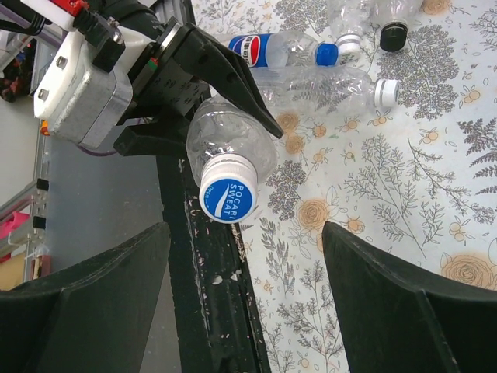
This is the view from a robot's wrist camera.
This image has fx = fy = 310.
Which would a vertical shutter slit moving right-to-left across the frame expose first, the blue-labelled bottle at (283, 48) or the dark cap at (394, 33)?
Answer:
The dark cap
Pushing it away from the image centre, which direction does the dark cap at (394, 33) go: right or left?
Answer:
Right
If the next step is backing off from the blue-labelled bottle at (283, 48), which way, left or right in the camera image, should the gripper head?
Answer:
Left
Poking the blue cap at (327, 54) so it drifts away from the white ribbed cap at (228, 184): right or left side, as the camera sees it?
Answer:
Left
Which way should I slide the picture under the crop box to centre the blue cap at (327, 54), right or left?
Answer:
Left
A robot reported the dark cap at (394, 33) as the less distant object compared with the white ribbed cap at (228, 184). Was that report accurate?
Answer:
No
